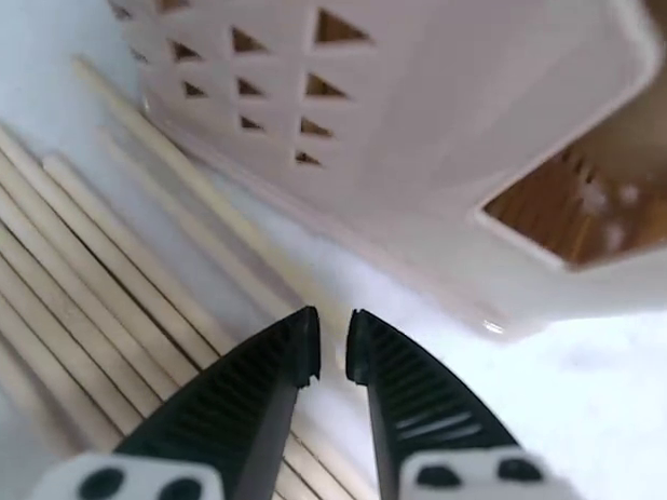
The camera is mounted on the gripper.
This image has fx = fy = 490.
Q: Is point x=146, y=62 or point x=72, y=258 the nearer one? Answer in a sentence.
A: Of point x=146, y=62 and point x=72, y=258, the camera is closer to point x=146, y=62.
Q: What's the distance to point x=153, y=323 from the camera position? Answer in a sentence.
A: The distance from the camera to point x=153, y=323 comes out to 14.0 centimeters.
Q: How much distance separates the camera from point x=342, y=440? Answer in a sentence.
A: The z-distance from the camera to point x=342, y=440 is 13.9 centimeters.
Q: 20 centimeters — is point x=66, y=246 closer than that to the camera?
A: Yes
